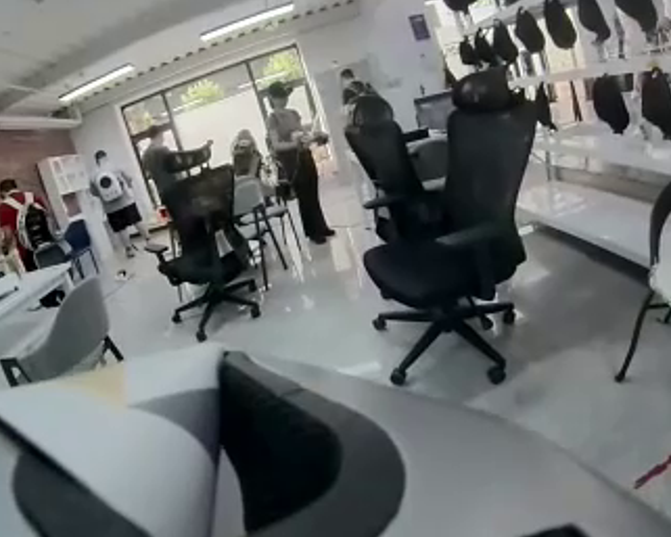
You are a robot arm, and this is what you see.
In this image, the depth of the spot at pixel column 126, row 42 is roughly 2.39m.
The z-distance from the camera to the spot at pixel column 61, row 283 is 1.15m.
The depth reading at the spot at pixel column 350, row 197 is 4.27m.
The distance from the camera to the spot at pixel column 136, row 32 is 2.37m.
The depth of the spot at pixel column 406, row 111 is 4.84m.
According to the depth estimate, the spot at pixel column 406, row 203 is 1.60m from the camera.
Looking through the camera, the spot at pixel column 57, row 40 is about 1.81m away.
